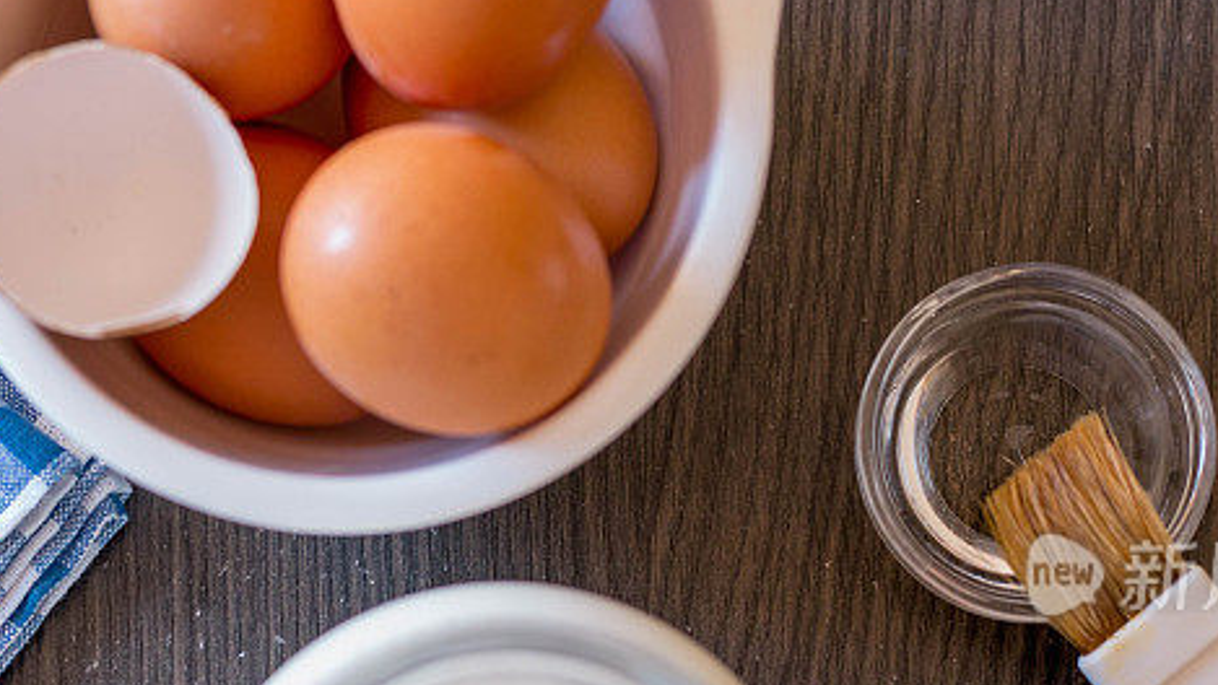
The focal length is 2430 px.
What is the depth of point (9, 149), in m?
0.39
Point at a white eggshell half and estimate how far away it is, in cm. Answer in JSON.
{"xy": [105, 190], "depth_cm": 39.5}
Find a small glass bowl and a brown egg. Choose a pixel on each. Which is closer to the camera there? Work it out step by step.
Small glass bowl: pixel (1014, 408), depth ≈ 47.0 cm
Brown egg: pixel (445, 284), depth ≈ 37.3 cm
Compare the depths: 37.3 < 47.0
Closer to the camera: brown egg
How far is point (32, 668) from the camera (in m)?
0.45
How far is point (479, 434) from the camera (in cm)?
39.6
